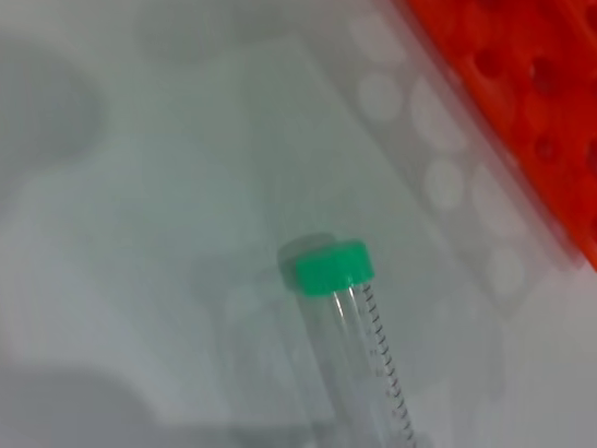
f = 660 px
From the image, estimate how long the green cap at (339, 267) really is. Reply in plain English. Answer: I'd say 2.1 centimetres.
